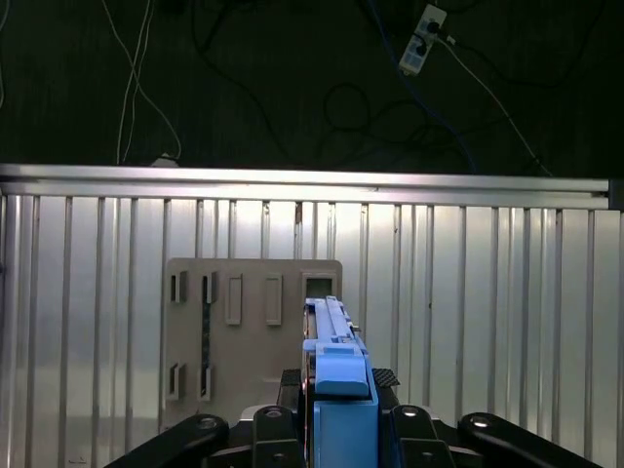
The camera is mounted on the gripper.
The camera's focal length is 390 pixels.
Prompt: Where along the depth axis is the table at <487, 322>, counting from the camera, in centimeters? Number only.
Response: 46.6

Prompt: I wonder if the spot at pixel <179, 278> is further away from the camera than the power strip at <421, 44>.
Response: No.

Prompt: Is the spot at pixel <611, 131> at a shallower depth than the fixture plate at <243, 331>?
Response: No.

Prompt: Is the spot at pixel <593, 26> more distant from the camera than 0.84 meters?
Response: Yes.

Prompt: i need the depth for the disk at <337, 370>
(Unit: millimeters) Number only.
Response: 127

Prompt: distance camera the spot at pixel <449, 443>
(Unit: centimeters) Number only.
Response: 10.6

